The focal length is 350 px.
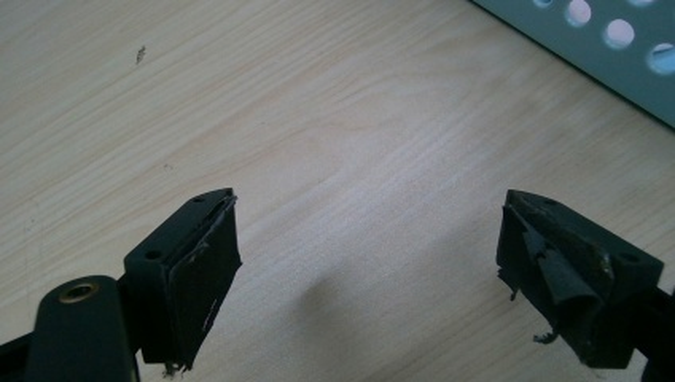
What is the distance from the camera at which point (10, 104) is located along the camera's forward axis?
22.7cm

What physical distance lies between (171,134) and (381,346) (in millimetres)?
143

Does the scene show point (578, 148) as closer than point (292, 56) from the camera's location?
Yes

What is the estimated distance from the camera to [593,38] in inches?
4.61

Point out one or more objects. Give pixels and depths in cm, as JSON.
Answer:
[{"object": "basket wall", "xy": [605, 43], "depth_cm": 11.4}]

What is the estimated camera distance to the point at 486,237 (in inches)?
4.54

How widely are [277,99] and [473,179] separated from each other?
9.8cm

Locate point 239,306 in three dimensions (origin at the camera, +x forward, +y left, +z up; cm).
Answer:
(12.6, 3.6, -4.2)

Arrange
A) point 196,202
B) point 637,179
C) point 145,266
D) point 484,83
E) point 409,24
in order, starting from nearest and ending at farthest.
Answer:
point 145,266 < point 196,202 < point 637,179 < point 484,83 < point 409,24

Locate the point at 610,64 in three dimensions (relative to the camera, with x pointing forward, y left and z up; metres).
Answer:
(0.117, -0.093, 0.043)

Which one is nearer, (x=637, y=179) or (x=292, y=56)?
(x=637, y=179)

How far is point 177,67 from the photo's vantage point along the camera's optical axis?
19.9 centimetres

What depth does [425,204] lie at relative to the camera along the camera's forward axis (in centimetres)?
12.6

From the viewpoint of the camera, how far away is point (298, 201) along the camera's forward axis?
140mm

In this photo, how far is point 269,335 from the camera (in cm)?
11.9

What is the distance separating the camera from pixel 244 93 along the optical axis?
176mm

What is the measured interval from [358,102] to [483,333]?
10.3cm

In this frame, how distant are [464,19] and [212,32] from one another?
0.142 m
